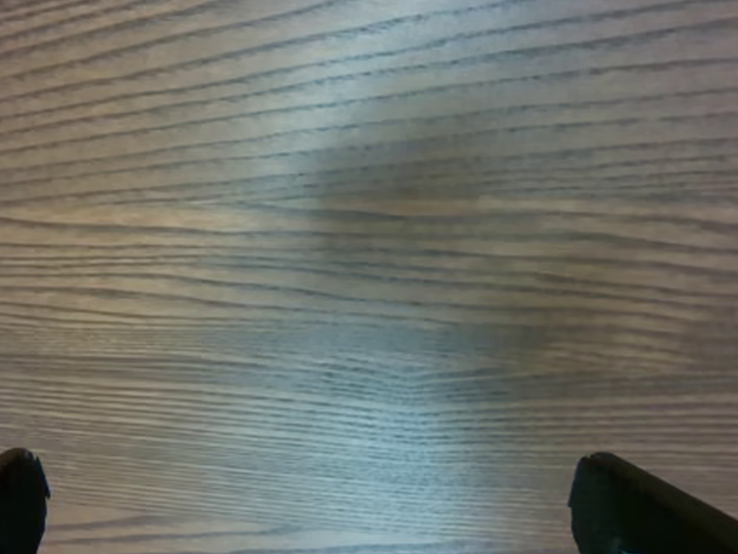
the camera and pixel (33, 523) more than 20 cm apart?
Nope

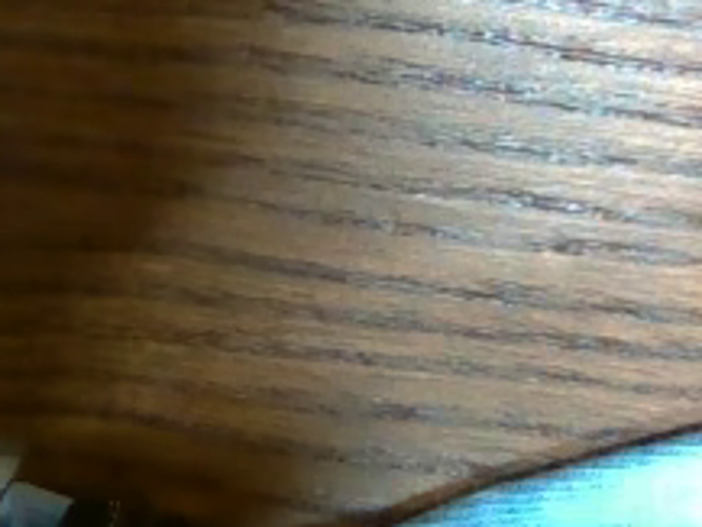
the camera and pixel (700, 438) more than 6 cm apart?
Yep

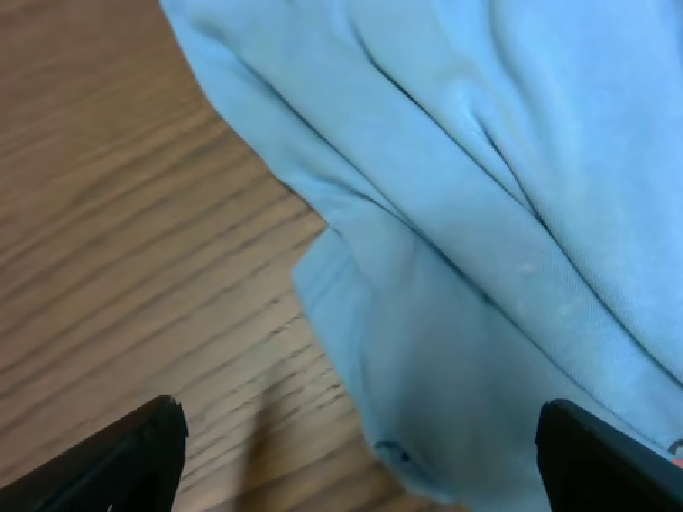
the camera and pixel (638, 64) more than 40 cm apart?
Nope

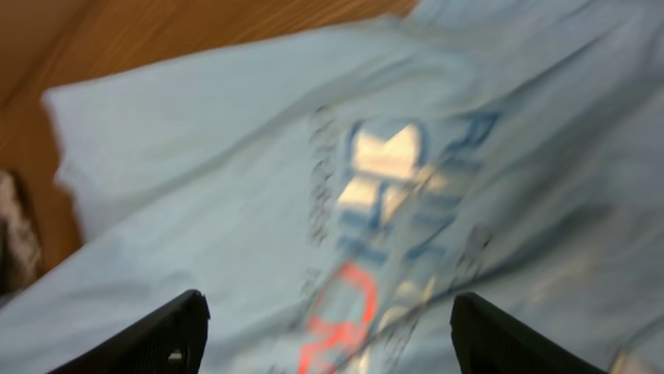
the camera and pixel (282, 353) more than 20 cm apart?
Yep

